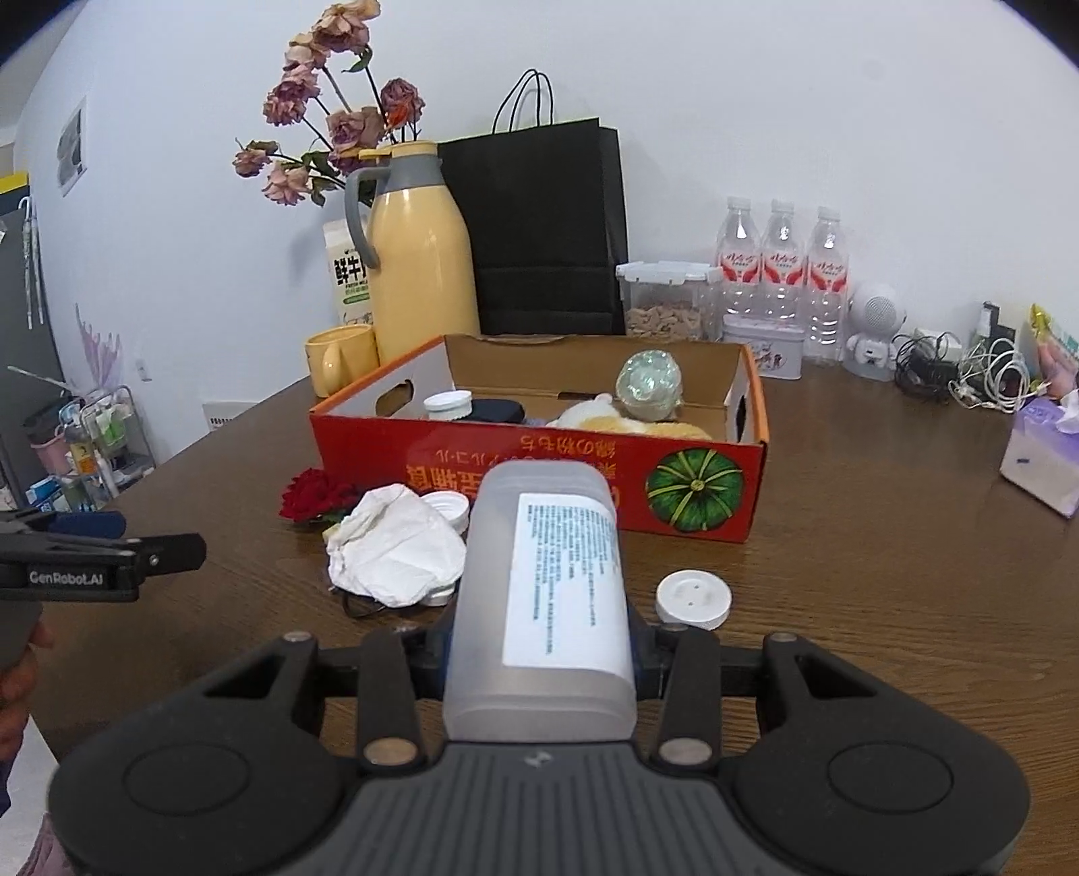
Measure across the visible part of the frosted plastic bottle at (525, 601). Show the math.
Actual size ~ 3.5 cm
Endpoints: (457, 601), (625, 601)
Size in pixels = 625 - 457 = 168 px
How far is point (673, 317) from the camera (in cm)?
58.3
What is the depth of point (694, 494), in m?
0.293
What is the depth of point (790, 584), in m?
0.266
